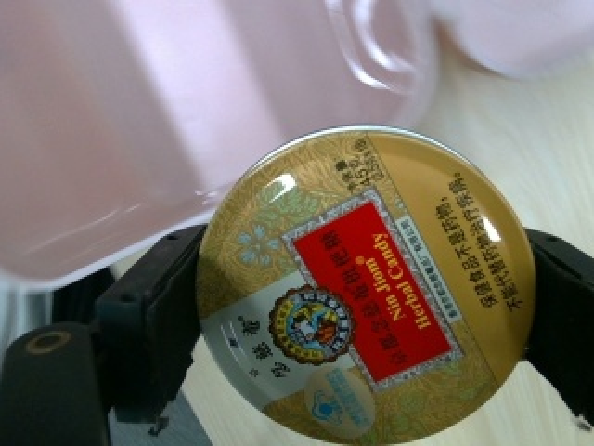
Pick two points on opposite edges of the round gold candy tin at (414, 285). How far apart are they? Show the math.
Physical size ≈ 6.1 cm
Edges: (197, 285), (533, 285)
Apparent size = 533 − 197 = 336 px
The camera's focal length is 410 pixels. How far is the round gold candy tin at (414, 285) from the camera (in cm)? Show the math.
Depth = focal length × physical size ÷ apparent size = 410 × 6.1 ÷ 336 = 7.4 cm
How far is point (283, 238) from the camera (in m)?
0.070
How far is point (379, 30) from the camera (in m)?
0.233
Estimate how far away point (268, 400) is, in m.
0.077
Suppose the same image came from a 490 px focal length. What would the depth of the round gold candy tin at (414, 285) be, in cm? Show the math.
Depth = focal length × physical size ÷ apparent size = 490 × 6.1 ÷ 336 = 8.9 cm
